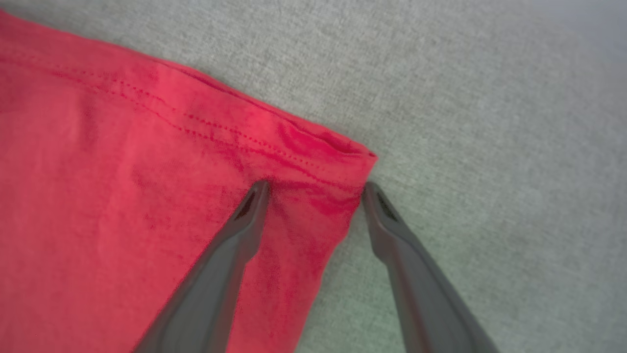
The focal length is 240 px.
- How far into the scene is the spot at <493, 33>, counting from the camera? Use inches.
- about 3.7 inches
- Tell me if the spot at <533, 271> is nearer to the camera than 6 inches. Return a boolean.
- true
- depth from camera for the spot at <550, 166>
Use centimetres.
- about 9.7 centimetres
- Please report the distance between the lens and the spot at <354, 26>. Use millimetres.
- about 95 millimetres
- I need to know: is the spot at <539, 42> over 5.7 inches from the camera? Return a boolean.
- false
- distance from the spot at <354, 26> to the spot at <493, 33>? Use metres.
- about 0.057 metres
